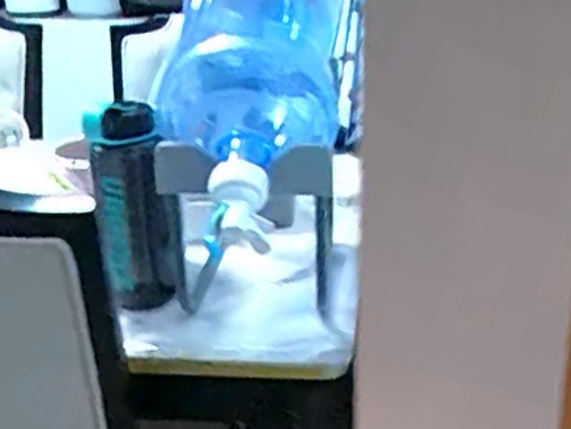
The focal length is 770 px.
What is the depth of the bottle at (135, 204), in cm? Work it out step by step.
Endpoints: (120, 100), (151, 308)
Real span ≈ 25.0 cm
Span in the image = √((151 − 120)² + (308 − 100)²) = 210 px
Depth = focal length × real span ÷ span in the image = 770 × 25.0 ÷ 210 = 91.7 cm
